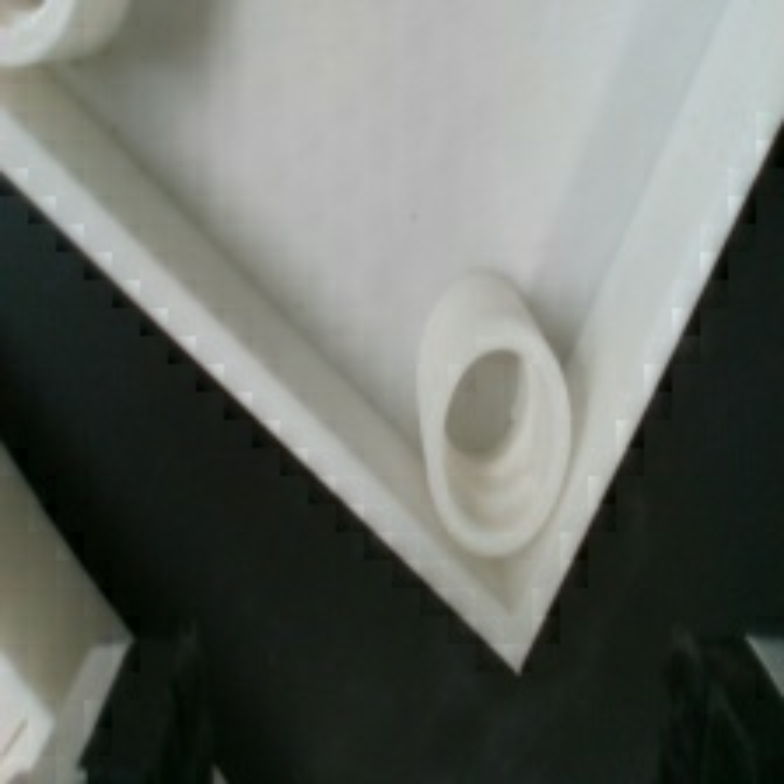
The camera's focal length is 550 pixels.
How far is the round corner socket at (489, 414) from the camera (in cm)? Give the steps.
Actual span ≈ 3.3 cm
Edge pixels: (421, 414), (568, 414)
Span in pixels = 568 − 421 = 147 px
Distance = focal length × actual span / span in pixels = 550 × 3.3 / 147 = 12.3 cm
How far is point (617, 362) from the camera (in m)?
0.13
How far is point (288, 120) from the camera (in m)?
0.13
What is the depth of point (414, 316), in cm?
14.3
